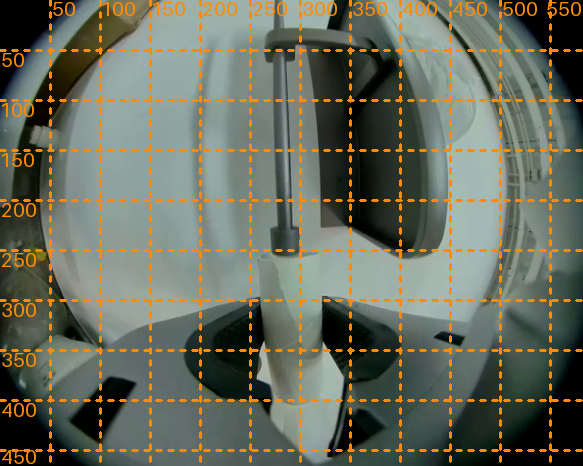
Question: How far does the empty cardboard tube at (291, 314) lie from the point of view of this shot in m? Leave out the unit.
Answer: 0.070

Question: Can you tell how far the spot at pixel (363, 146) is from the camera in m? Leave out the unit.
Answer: 0.121

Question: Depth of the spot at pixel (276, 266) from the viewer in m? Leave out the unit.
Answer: 0.071

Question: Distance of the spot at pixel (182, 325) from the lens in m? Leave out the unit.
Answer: 0.045

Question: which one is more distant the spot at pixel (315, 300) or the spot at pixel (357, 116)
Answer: spot at pixel (357, 116)

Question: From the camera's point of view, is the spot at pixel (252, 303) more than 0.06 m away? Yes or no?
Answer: Yes.

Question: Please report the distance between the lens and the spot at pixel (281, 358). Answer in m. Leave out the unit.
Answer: 0.071

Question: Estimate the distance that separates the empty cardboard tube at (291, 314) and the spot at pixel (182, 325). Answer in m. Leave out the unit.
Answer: 0.056

